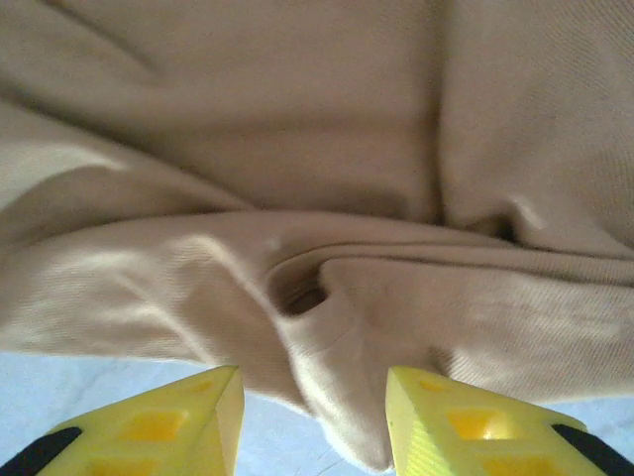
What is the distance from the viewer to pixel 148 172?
0.485 feet

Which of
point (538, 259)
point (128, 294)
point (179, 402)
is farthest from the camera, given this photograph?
point (128, 294)

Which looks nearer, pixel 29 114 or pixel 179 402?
pixel 179 402

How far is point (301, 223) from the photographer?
0.139m

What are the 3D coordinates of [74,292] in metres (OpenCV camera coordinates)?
(-0.099, 0.022, 0.162)

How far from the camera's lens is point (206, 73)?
0.137 meters

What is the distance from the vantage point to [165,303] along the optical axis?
156mm

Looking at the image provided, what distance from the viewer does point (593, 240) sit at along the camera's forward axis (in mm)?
141

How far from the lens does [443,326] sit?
0.147 meters

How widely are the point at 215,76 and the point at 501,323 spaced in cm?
13.7

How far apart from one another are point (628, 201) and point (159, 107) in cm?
18.0

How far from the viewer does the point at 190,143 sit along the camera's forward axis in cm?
14.5

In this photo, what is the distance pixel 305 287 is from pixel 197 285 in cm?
4.4

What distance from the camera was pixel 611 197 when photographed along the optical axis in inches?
5.79

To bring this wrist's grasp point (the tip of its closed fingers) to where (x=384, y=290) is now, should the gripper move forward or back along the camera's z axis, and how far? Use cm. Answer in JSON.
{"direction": "forward", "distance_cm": 5.2}

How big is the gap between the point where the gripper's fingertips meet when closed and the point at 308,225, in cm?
6.1

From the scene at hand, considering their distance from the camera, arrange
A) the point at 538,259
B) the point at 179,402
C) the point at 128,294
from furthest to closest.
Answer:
1. the point at 128,294
2. the point at 538,259
3. the point at 179,402

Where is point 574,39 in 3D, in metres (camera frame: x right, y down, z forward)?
(0.091, -0.069, 0.133)

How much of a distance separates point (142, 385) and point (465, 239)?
159 millimetres

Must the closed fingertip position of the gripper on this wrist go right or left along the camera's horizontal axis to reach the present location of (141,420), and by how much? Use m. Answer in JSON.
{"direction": "left", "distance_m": 0.032}

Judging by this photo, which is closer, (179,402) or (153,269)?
(179,402)

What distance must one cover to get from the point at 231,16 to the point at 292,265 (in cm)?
8.8

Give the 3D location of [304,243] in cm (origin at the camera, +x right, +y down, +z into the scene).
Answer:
(-0.2, 0.1, 14.1)

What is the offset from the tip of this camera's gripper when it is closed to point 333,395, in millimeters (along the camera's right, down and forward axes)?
(7, 20, 45)

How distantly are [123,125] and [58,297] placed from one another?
0.080 m

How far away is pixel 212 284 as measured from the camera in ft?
0.506
